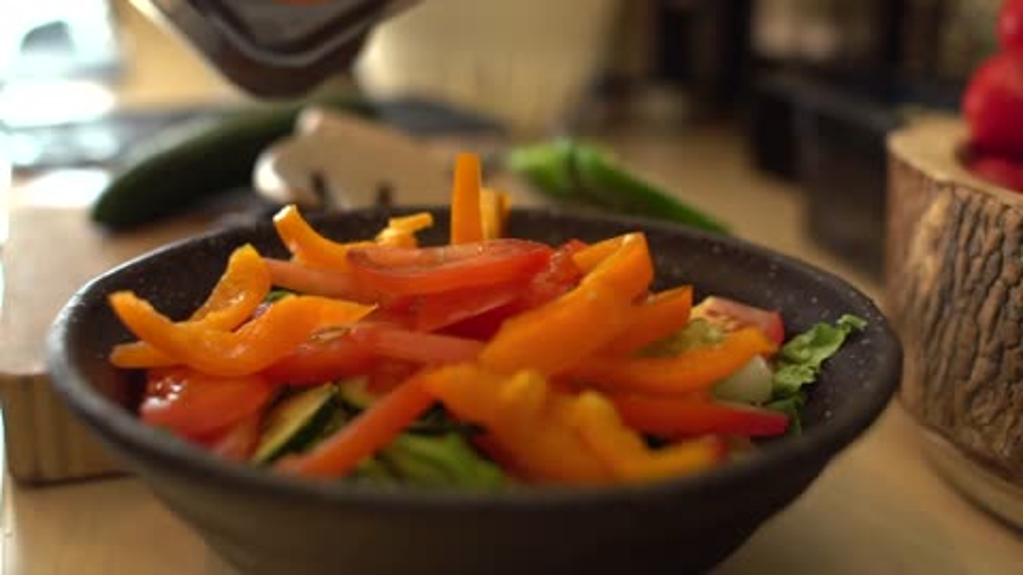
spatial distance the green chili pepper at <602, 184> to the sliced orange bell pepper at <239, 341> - 0.257 m
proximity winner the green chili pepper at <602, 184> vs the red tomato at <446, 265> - the red tomato
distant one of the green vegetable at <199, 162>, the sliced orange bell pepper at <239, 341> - the green vegetable
